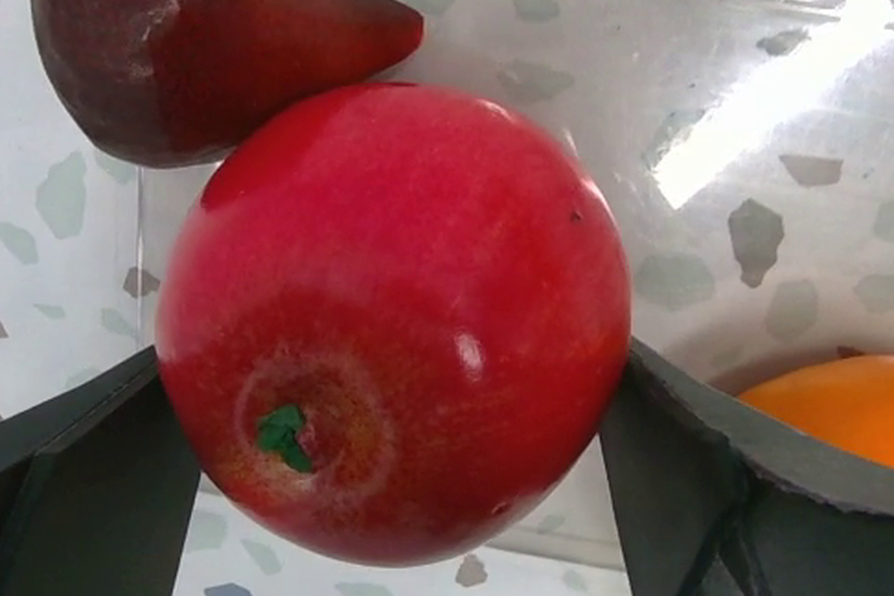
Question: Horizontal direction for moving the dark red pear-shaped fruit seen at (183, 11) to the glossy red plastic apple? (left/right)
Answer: right

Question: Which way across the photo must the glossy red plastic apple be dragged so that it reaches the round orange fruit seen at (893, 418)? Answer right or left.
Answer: right

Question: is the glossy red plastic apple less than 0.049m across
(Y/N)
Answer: N

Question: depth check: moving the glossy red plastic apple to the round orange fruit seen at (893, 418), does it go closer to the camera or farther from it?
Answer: farther

